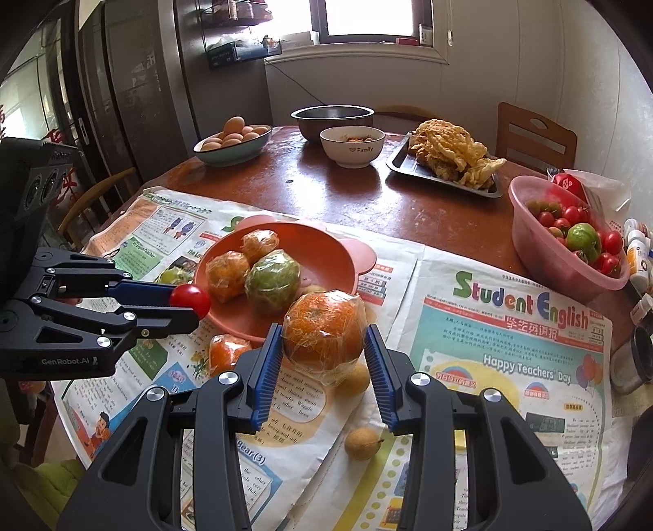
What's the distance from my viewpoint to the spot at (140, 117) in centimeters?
71.4 centimetres

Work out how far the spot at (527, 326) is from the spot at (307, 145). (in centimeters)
53.9 centimetres

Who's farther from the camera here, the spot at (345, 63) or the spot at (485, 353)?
The spot at (345, 63)

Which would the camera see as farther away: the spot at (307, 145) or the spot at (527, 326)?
The spot at (307, 145)

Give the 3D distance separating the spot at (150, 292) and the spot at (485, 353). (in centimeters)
26.6 centimetres

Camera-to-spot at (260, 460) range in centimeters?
13.1 centimetres

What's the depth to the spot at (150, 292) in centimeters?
14.5 centimetres

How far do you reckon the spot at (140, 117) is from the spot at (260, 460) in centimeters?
123.5 centimetres

